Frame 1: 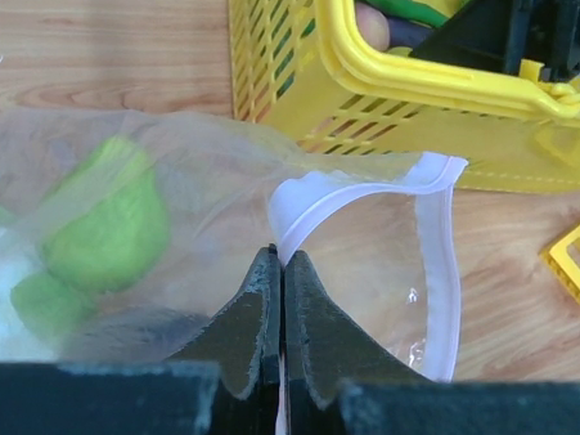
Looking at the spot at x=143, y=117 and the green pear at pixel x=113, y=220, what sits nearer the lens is the green pear at pixel x=113, y=220.
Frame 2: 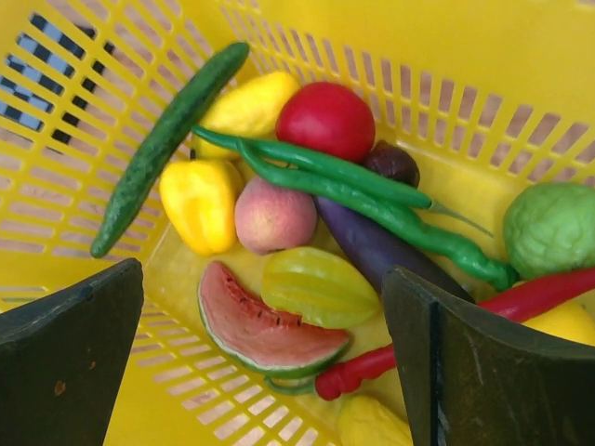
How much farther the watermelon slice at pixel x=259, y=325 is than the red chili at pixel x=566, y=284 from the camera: 0.10 meters.
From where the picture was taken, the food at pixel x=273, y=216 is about 0.31 meters away.
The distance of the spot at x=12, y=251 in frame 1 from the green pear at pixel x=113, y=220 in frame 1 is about 0.08 meters.
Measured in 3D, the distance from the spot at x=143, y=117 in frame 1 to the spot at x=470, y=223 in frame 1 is 0.34 meters.
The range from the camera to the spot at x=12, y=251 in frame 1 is 0.34 meters.
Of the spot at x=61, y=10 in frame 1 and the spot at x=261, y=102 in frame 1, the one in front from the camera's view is the spot at x=261, y=102 in frame 1.
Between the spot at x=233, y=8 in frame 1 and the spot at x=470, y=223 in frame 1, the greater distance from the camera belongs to the spot at x=470, y=223 in frame 1.
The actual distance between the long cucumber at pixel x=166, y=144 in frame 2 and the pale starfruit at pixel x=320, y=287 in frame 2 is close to 0.18 meters.
